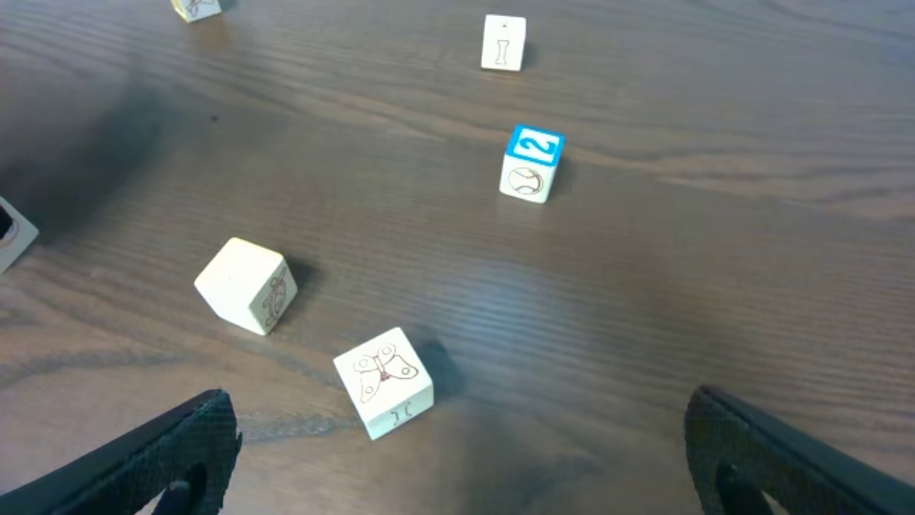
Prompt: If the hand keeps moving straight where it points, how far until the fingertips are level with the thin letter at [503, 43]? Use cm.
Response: Around 30.6 cm.

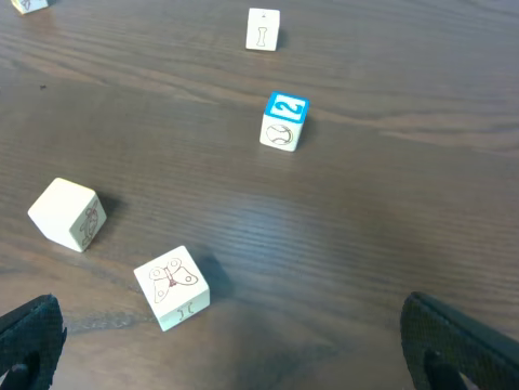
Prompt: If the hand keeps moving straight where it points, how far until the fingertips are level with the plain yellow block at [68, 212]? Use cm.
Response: Around 10.6 cm.

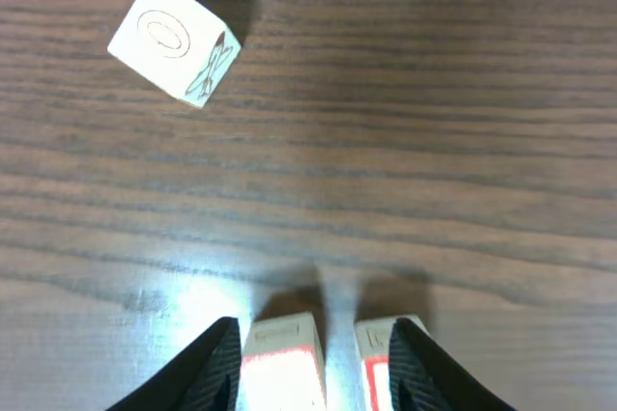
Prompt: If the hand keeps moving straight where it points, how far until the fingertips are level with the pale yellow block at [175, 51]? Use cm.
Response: Around 6.4 cm.

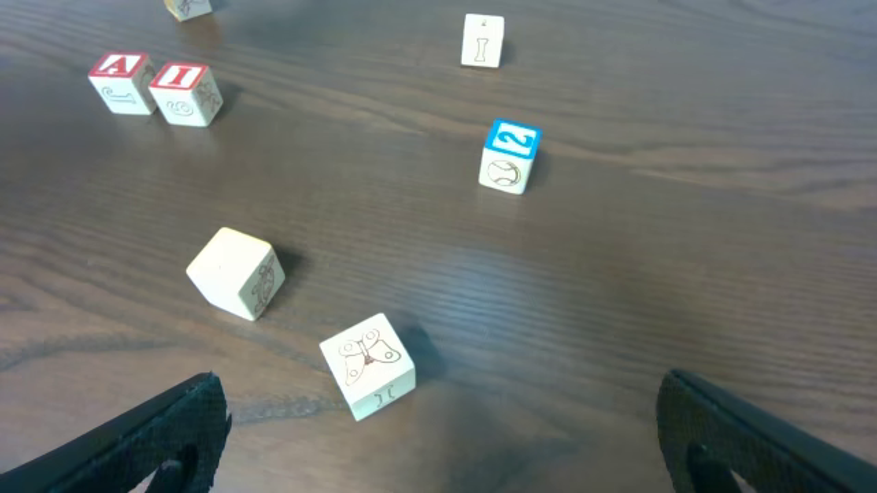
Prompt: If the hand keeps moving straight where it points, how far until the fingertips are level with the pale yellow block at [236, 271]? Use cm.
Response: Around 10.6 cm.

